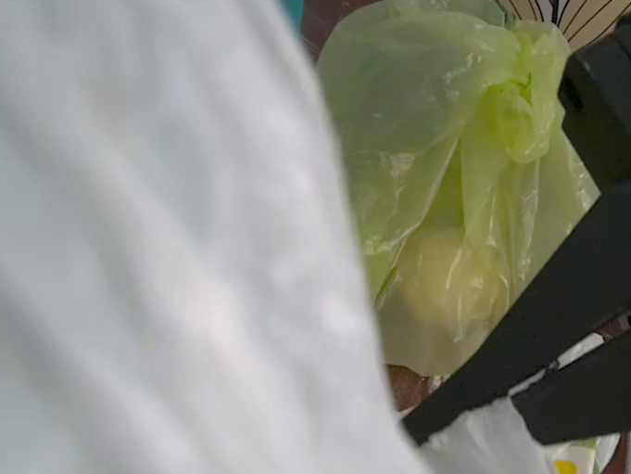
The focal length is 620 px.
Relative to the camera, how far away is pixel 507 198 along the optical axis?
1.245ft

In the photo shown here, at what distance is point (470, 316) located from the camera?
15.81 inches

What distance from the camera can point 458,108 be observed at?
0.343 metres

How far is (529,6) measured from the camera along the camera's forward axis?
65.0cm

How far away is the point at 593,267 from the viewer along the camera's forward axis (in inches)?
4.45

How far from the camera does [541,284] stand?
0.386 ft

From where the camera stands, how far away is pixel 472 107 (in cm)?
34.5

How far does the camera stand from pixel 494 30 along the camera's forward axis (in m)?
0.350
